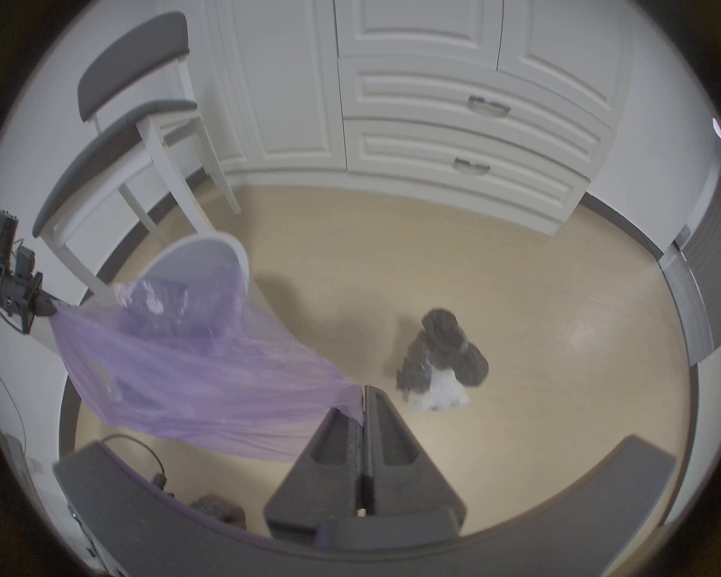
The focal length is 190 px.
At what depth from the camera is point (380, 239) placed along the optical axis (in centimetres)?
52.9

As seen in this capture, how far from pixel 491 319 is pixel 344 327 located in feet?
1.064

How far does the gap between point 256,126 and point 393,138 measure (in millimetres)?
501

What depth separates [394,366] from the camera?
1.123 feet

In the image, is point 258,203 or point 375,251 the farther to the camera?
point 258,203

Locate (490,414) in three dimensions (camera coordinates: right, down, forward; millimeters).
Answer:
(239, 232, 278)

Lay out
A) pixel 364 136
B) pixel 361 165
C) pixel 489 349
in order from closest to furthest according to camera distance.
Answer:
1. pixel 489 349
2. pixel 364 136
3. pixel 361 165

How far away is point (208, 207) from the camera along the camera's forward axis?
716mm

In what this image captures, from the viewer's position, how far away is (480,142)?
404 mm

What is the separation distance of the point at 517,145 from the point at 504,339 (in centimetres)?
51.1

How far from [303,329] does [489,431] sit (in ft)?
1.352

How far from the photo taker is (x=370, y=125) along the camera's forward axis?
1.527ft

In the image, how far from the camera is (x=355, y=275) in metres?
0.462

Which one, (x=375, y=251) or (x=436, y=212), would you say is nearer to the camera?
(x=375, y=251)

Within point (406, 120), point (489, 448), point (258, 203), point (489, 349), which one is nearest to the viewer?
point (489, 448)

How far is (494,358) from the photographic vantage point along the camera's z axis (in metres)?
0.336

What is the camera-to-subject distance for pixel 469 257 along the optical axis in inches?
19.05

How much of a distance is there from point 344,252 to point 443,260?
26.0 centimetres

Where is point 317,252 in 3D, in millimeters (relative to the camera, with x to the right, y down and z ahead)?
(-117, -96, 510)

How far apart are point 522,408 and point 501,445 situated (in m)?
0.084

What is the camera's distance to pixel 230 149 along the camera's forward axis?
622 mm

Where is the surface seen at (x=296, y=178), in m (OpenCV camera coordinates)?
(-0.261, -0.449, 0.706)
